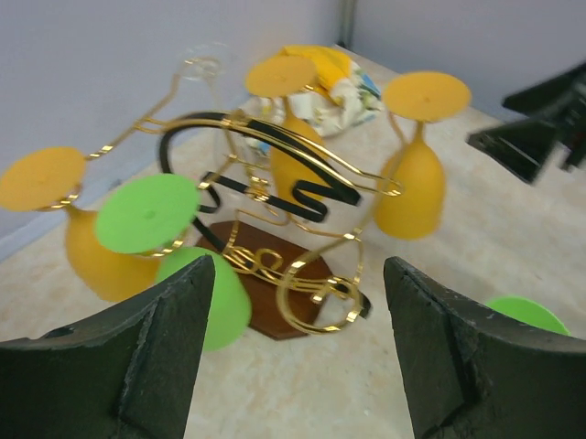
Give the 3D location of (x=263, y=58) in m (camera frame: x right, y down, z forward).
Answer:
(-0.074, -0.344, 0.760)

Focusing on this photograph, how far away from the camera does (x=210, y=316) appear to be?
12.53 inches

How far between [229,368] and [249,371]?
26 mm

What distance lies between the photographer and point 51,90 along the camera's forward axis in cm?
50.2

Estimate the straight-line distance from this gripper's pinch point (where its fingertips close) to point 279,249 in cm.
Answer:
38.8

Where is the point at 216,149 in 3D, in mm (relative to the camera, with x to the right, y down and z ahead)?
(-153, -133, 675)

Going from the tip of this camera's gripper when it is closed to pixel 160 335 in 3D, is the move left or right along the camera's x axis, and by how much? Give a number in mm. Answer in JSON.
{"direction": "left", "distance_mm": 37}

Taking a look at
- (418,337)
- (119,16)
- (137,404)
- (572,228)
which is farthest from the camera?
(572,228)

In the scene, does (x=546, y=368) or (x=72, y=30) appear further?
(x=72, y=30)

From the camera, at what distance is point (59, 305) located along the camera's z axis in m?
0.508

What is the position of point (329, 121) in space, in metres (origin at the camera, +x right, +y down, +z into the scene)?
(0.058, -0.183, 0.662)

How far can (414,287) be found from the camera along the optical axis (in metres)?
0.111

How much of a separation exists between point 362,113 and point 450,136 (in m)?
0.174

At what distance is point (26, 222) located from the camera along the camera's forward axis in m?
0.579

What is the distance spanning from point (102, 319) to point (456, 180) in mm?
628

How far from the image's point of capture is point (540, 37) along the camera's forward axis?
620mm

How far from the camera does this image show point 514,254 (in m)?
0.532

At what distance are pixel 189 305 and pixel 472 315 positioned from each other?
0.278 ft

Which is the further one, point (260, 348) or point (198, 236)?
point (198, 236)

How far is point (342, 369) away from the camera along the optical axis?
0.449 meters

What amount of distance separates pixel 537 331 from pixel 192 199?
0.739 ft

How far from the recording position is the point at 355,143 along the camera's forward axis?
2.213 ft

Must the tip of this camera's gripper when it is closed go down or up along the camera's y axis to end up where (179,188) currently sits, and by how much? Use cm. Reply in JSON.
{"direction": "up", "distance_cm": 4.3}

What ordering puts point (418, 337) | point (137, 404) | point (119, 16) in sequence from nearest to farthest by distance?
point (137, 404) → point (418, 337) → point (119, 16)

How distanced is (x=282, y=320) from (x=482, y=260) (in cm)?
30.9

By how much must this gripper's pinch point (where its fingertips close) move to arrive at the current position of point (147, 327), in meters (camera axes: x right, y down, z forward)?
(-0.037, 0.007, -0.063)

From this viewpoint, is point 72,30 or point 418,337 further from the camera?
point 72,30
